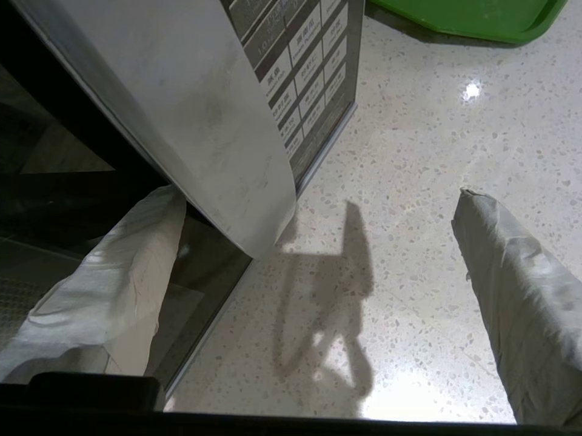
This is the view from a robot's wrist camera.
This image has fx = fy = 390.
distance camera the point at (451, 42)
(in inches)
13.2
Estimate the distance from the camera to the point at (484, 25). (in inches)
12.9
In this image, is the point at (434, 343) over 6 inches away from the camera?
Yes.
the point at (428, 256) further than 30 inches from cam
No.
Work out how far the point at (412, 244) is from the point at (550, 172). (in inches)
4.6
